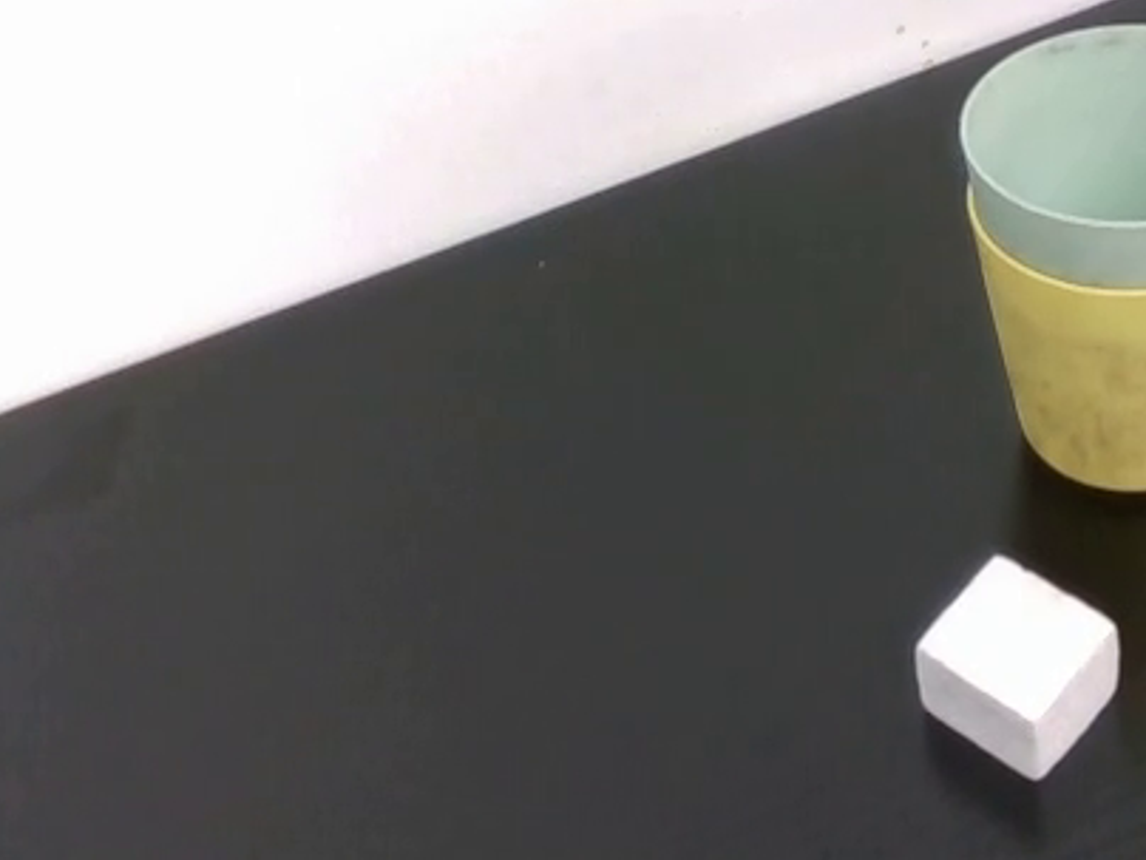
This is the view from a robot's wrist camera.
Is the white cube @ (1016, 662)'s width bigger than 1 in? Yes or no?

Yes

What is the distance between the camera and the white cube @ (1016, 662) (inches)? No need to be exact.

16

